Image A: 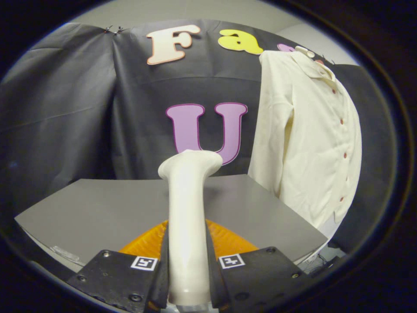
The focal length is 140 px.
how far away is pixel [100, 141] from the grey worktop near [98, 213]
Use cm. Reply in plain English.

About 32.7cm apart.

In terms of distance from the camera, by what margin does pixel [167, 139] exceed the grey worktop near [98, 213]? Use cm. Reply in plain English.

Estimated 36.0cm.

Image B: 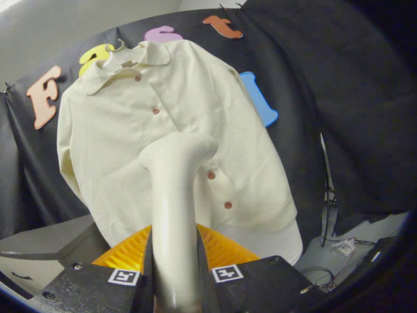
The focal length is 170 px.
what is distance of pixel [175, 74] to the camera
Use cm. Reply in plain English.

33.9cm.

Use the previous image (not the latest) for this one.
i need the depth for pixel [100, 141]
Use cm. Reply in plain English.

Looks like 38.3cm.

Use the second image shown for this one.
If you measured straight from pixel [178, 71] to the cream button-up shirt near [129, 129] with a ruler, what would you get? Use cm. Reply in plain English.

Approximately 18.7cm.

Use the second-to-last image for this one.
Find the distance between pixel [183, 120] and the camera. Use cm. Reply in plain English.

It's 52.4cm away.

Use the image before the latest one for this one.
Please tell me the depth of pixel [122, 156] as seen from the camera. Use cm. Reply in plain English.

Estimated at 46.9cm.

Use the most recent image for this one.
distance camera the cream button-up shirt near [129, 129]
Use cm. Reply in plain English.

It's 30.3cm away.

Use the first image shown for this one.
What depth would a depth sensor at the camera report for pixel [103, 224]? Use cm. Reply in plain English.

About 14.8cm from the camera.

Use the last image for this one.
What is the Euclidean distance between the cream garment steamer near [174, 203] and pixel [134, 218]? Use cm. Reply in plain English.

Around 21.0cm.

